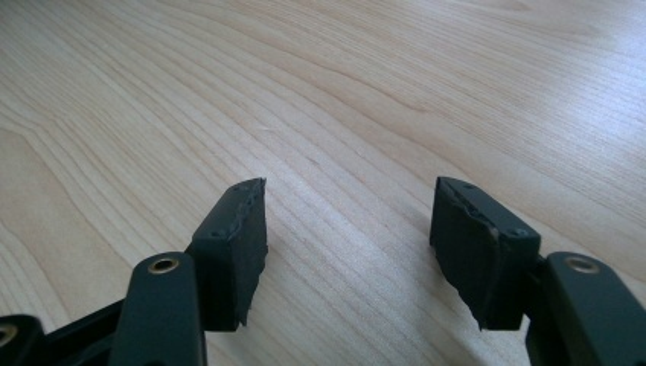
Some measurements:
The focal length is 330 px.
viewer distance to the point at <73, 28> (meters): 0.189
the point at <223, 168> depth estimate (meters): 0.130
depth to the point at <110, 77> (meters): 0.164
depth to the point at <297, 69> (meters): 0.157
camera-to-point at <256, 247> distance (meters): 0.085
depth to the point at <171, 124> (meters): 0.144
